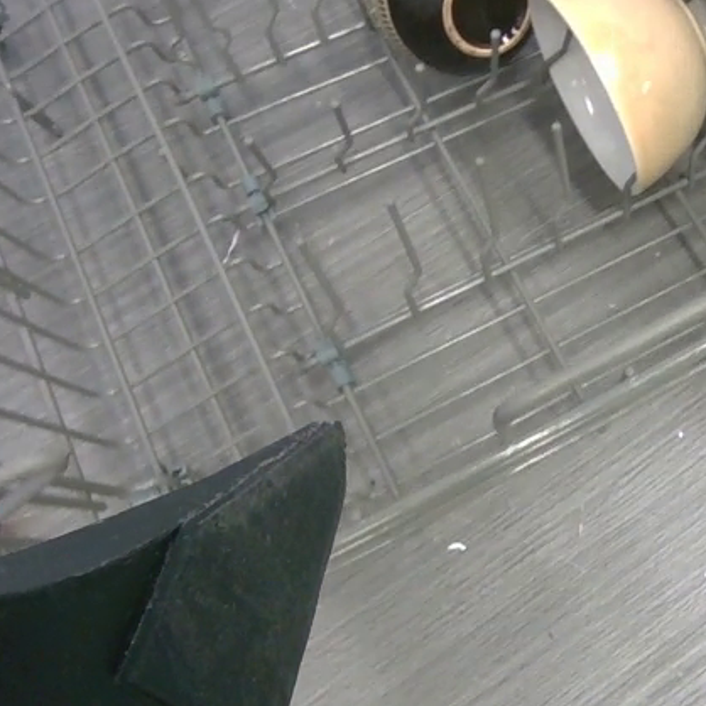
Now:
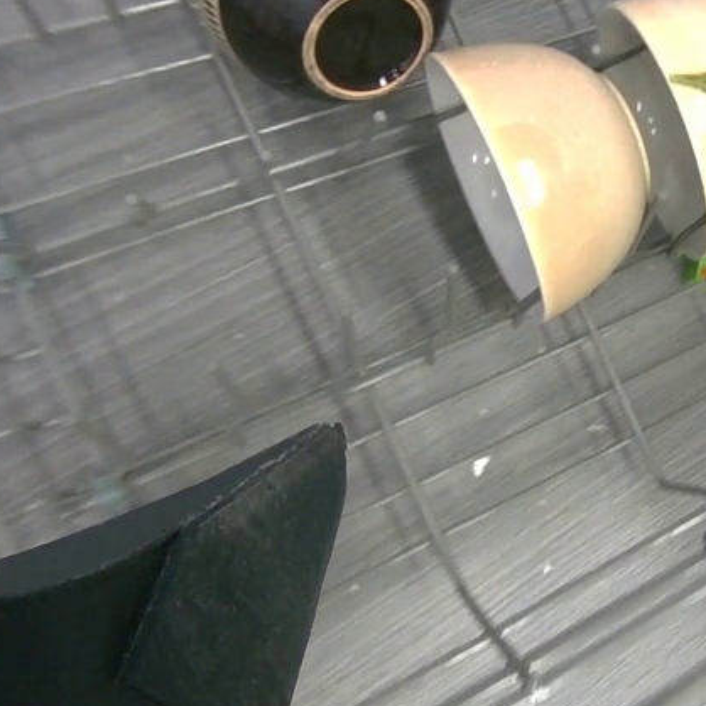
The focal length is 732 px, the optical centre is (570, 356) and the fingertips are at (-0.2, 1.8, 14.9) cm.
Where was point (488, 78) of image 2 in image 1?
out of view
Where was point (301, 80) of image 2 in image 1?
[445, 46]
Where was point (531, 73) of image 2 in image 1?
out of view
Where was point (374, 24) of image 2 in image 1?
out of view
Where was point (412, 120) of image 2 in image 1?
[530, 76]
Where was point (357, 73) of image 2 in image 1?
[484, 33]
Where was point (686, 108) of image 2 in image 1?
out of view
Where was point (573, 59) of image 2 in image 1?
out of view
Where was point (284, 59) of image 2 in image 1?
[433, 35]
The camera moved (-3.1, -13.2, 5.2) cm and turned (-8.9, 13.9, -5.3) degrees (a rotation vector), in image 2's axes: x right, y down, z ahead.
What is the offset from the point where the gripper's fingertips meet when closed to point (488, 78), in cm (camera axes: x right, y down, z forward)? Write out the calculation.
Same point in image 1: out of view, so can't triangulate
Estimated depth ≈ 25.2 cm
Right of the camera = (x - centre x) × depth / focal length = (488 - 570) × 25.2 / 732 = -2.8 cm
Down from the camera = (y - centre y) × depth / focal length = (78 - 356) × 25.2 / 732 = -9.6 cm
Offset = (right, down, depth) - fingertips = (-2.8, -9.6, 25.2) - (-0.2, 1.8, 14.9) = (-2.6, -11.4, 10.3) cm
Would the fingertips close on that exact spot? no
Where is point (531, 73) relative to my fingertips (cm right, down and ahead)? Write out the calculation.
Same point in image 1: out of view, so can't triangulate
Estimated depth ≈ 25.9 cm
Right of the camera = (x - centre x) × depth / focal length = (531 - 570) × 25.9 / 732 = -1.4 cm
Down from the camera = (y - centre y) × depth / focal length = (73 - 356) × 25.9 / 732 = -10.0 cm
Offset = (right, down, depth) - fingertips = (-1.4, -10.0, 25.9) - (-0.2, 1.8, 14.9) = (-1.2, -11.8, 11.0) cm
Would the fingertips close on that exact spot? no
